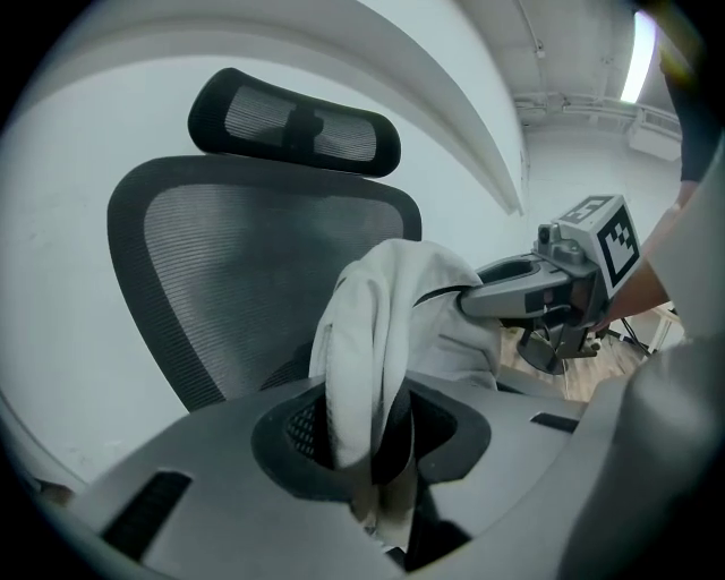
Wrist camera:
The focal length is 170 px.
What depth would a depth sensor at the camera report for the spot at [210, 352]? 17.7 cm
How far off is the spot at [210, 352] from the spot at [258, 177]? 24.9 cm
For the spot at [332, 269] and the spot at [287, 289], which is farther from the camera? The spot at [332, 269]
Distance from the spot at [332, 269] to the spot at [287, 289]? 8.5 cm
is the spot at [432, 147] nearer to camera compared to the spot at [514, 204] Yes
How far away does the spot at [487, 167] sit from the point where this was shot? 88.8 cm
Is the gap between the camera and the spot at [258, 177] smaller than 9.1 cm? No
